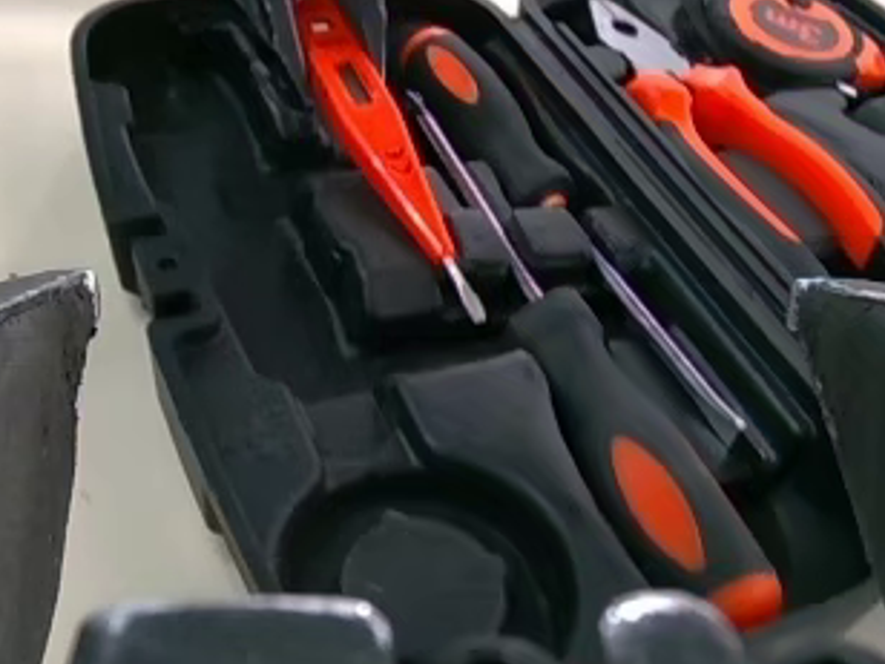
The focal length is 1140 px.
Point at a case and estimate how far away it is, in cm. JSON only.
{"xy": [374, 452], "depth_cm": 24.2}
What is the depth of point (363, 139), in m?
0.301
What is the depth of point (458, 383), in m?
0.253
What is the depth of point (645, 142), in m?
0.324
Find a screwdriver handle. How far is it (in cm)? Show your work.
Location: (650, 481)
Opposite edges: (524, 307), (752, 625)
Span in pixels = sqrt((752 - 524)^2 + (625 - 307)^2) = 391 px
Physical span: about 8.9 cm
Depth = focal length * physical span / span in pixels = 1140 * 8.9 / 391 = 25.9 cm
